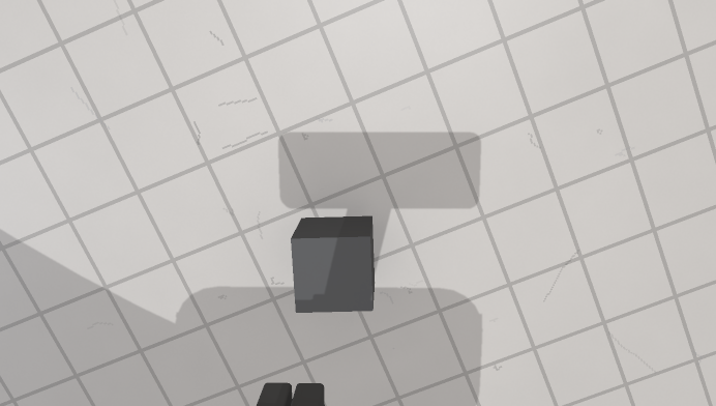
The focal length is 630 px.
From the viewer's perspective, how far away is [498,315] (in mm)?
247

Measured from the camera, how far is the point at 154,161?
9.38 inches

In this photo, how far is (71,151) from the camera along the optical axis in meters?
0.239

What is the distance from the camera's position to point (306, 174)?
23.7 cm

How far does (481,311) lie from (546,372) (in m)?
0.038

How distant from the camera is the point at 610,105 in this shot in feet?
0.738

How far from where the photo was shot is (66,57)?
23.1 centimetres

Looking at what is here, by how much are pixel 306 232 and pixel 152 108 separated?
0.074 meters

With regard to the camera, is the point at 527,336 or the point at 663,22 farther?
the point at 527,336

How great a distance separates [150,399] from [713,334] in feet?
0.755

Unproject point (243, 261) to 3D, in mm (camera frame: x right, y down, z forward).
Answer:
(-44, 23, 246)

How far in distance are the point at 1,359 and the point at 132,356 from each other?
0.053 meters

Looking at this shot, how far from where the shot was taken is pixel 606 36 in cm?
21.9

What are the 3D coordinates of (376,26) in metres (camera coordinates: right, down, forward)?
(0.007, -0.063, 0.223)

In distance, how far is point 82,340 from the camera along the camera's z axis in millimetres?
257
